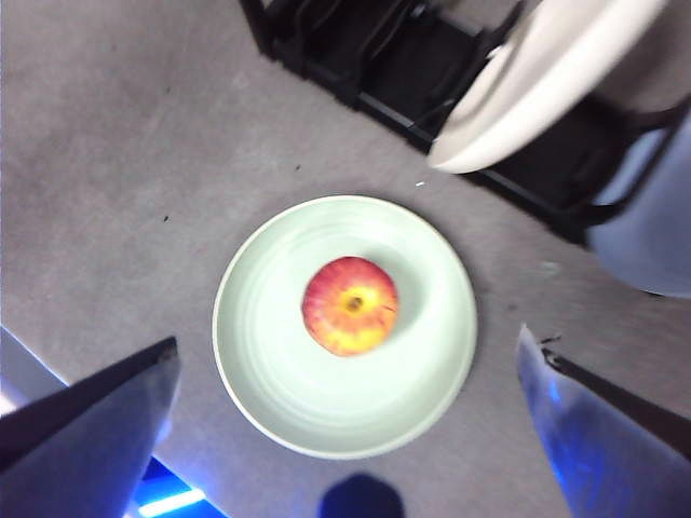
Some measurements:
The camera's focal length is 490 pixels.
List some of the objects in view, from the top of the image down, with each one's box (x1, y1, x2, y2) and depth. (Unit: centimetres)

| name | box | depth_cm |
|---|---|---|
| white plate | [428, 0, 666, 173] | 23.8 |
| black dish rack | [240, 0, 689, 244] | 43.4 |
| light green plate | [213, 196, 476, 459] | 37.7 |
| red apple | [302, 257, 398, 356] | 33.0 |

